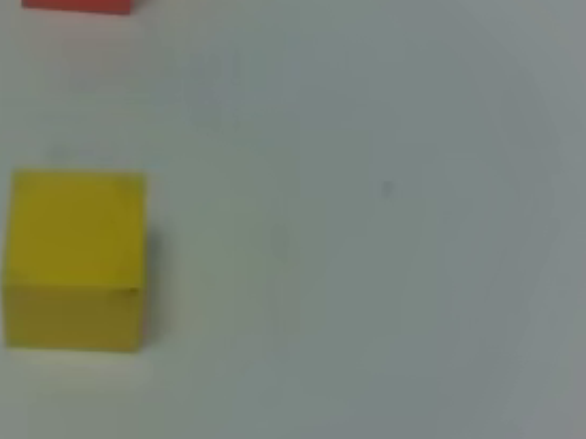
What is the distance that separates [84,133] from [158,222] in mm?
45

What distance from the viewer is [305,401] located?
394 millimetres

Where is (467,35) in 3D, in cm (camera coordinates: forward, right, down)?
(49.5, 6.5, -6.9)

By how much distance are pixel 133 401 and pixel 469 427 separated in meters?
0.101

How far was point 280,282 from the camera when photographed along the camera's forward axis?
0.418 metres

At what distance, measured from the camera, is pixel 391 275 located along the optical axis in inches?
16.77

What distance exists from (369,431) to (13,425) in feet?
0.344

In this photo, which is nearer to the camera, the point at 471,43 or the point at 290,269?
the point at 290,269

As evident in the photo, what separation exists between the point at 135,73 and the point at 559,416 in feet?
0.606

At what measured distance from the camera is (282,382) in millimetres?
397

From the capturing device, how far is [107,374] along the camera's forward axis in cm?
39.0

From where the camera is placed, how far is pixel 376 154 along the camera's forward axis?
17.91 inches

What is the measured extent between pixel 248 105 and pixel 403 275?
0.085 meters

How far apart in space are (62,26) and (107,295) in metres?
0.141

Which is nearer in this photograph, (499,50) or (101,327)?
(101,327)

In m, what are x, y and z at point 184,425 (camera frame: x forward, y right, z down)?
(0.384, -0.032, 0.061)

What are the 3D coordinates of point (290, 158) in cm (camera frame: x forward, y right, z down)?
(44.9, -0.1, -2.1)

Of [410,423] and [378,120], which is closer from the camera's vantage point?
[410,423]

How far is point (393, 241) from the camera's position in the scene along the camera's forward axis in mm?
434

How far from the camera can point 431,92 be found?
0.476 metres

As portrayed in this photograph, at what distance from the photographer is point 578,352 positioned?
41.9 cm
